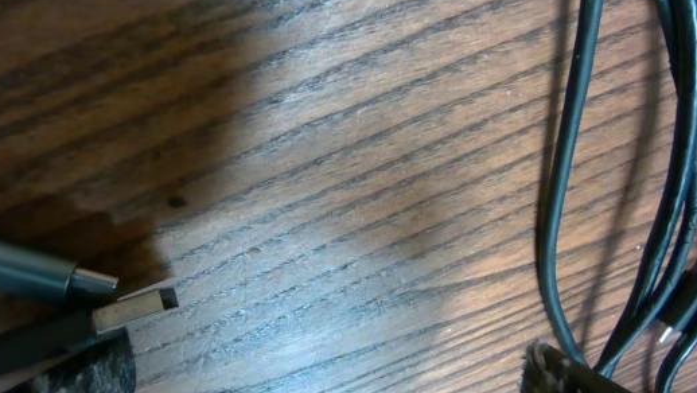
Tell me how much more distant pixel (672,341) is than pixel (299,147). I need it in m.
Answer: 0.082
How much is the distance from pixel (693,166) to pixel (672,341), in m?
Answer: 0.082
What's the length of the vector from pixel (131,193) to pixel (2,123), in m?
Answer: 0.023
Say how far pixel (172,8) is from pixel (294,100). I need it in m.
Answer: 0.026
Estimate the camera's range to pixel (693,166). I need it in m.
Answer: 0.131
